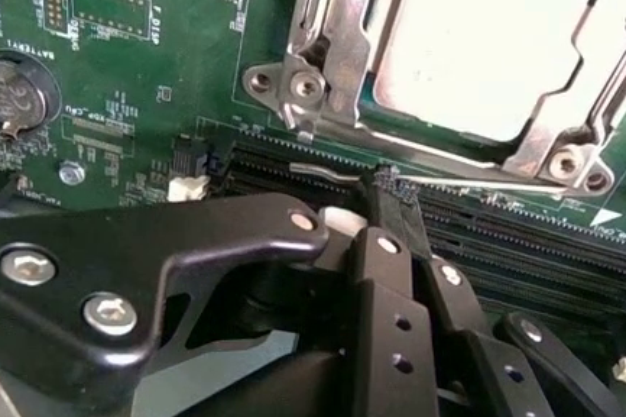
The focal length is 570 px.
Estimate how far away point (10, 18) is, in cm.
14.8
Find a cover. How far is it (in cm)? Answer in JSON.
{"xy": [337, 34], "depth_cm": 13.3}
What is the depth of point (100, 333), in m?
0.07
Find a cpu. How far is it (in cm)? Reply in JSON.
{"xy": [485, 26], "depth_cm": 12.7}
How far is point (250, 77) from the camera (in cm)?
14.8
